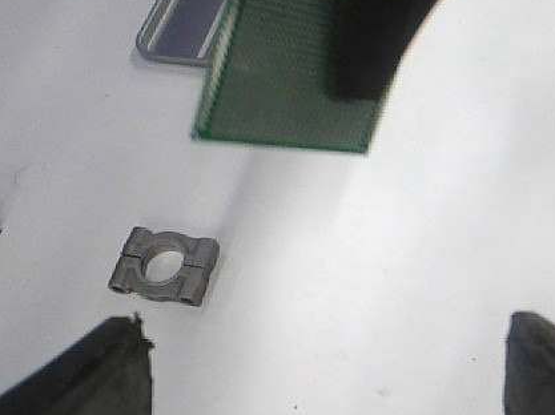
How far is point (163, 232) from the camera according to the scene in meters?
0.38

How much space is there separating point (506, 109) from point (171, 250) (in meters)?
0.22

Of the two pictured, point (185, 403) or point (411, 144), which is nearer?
point (185, 403)

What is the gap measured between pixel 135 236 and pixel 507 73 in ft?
0.83

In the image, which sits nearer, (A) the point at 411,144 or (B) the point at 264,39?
(B) the point at 264,39

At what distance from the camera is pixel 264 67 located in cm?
20.4

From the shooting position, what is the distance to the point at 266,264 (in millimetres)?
368

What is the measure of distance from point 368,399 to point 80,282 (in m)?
0.18

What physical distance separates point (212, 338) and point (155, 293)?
40mm

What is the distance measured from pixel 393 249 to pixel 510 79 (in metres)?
0.14

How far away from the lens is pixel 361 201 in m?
0.38

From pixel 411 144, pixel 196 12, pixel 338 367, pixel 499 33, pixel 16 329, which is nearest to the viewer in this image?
pixel 338 367

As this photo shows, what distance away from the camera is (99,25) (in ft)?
1.65

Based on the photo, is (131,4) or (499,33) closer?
(499,33)

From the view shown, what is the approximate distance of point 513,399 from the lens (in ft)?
0.35

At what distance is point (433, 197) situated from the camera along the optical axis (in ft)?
1.22

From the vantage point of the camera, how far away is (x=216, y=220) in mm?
390

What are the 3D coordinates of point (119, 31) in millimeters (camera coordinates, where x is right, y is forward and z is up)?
(-117, 497, 131)

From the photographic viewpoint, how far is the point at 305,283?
1.173 feet

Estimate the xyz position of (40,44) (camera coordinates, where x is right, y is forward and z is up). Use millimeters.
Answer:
(-176, 501, 121)

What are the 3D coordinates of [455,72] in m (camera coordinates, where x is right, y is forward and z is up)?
(0.117, 0.422, 0.089)

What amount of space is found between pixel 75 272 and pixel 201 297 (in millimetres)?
80

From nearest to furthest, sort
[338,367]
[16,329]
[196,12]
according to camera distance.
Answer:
[338,367], [16,329], [196,12]
